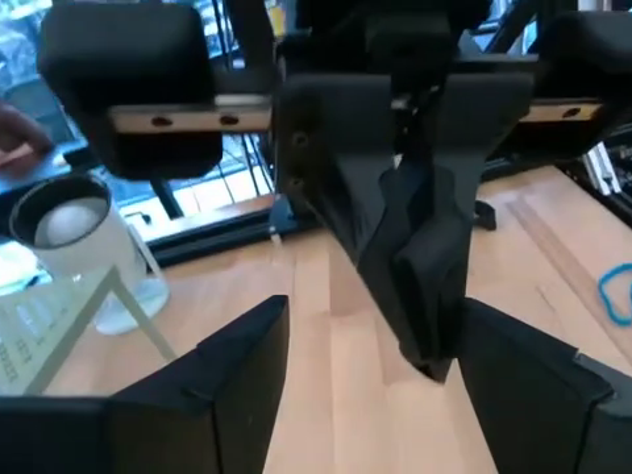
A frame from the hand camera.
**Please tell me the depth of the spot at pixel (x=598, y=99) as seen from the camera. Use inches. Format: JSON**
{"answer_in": 5.9}

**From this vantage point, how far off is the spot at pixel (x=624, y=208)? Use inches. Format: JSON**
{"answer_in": 17.9}

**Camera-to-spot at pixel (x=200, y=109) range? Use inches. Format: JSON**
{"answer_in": 5.2}

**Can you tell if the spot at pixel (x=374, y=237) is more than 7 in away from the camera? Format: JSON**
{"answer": false}

